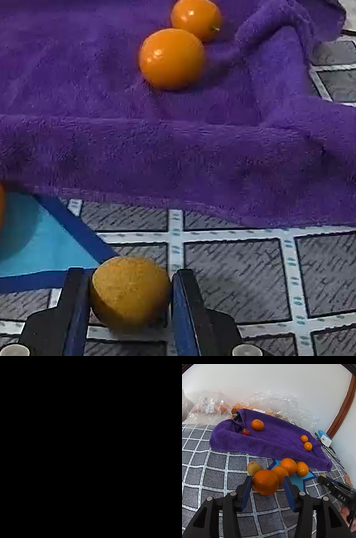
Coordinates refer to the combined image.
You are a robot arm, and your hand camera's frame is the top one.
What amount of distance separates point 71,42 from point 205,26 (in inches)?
3.71

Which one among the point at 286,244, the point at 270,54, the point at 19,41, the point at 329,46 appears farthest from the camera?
the point at 19,41

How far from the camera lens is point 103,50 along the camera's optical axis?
23.9 cm

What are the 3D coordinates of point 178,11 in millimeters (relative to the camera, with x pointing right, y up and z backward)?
(2, 105, -232)

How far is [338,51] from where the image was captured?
234 mm

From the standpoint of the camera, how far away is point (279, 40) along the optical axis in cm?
18.7

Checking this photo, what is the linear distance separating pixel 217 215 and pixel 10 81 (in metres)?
0.16

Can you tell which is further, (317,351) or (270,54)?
(270,54)

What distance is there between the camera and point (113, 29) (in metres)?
0.26

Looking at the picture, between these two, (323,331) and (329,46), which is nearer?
(323,331)

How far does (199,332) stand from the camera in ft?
0.27

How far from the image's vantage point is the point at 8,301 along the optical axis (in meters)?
0.13

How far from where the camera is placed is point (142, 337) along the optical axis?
0.12 meters

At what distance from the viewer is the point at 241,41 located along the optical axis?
0.681 ft

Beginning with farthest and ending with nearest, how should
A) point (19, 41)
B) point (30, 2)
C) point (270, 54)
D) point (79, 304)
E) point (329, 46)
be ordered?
1. point (30, 2)
2. point (19, 41)
3. point (329, 46)
4. point (270, 54)
5. point (79, 304)

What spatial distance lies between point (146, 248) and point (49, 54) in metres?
0.16

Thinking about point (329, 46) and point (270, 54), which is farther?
point (329, 46)

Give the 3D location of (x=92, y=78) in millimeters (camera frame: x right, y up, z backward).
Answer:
(-48, 57, -215)

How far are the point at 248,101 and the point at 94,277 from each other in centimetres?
12.3

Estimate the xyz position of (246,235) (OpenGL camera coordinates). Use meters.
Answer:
(0.026, -0.022, -0.147)

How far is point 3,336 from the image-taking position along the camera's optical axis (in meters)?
0.12

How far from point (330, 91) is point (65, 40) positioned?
179 mm

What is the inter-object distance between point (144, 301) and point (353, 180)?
87 millimetres
